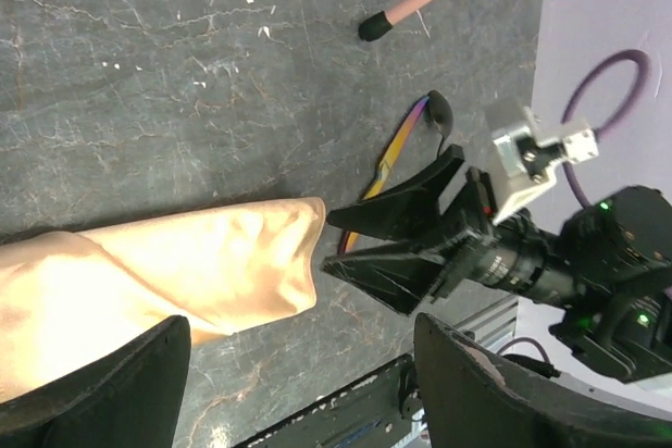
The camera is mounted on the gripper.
Question: Advance the TCP 0.13 m along its approach direction: would it remain short of the utensils @ (400, 145)?
(A) Yes
(B) No
Answer: (A) Yes

Question: If you want to line up with the utensils @ (400, 145), is it a left or a right move?
(A) right
(B) left
Answer: (A) right

